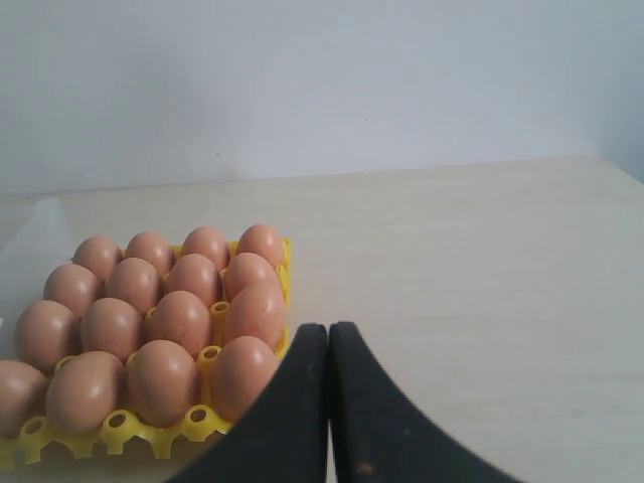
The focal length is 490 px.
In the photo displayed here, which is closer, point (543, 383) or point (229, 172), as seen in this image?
point (543, 383)

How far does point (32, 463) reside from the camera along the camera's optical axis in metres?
0.320

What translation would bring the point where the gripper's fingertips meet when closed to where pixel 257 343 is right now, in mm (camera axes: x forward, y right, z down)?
(196, -42, 44)

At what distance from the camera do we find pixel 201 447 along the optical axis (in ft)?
1.057

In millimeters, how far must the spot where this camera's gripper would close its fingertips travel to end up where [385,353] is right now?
284

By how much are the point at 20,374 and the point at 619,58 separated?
2.370 feet

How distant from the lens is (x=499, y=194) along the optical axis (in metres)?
0.624

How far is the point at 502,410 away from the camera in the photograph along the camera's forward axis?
1.117ft

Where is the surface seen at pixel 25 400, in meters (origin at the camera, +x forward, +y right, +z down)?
(0.308, -0.182, 0.110)

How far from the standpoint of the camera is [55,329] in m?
0.345

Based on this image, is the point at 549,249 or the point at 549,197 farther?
the point at 549,197

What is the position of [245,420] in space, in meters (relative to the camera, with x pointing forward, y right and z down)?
(0.077, -0.012, 0.031)

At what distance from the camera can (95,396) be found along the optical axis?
29.6 centimetres

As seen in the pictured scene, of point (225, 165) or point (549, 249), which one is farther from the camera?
point (225, 165)

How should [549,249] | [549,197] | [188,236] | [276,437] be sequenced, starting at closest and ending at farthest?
[276,437] → [188,236] → [549,249] → [549,197]

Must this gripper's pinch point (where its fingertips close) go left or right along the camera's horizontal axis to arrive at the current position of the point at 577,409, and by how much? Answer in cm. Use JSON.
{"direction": "right", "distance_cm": 17.2}

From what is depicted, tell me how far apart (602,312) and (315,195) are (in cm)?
35.2

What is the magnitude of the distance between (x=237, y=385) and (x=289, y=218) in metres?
0.317

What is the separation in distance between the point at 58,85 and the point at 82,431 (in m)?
0.488

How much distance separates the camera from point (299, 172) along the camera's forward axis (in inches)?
27.73

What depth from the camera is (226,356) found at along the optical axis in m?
0.311

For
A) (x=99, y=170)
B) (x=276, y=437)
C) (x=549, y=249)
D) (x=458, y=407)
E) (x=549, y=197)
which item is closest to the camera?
(x=276, y=437)

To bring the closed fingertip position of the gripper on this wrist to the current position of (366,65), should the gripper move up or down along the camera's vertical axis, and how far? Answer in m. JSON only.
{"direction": "up", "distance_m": 0.232}

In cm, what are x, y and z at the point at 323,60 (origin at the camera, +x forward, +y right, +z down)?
(62.6, 0.4, -20.3)

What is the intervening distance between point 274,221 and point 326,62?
0.213 m

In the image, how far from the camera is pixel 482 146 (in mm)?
694

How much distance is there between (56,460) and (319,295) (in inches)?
9.23
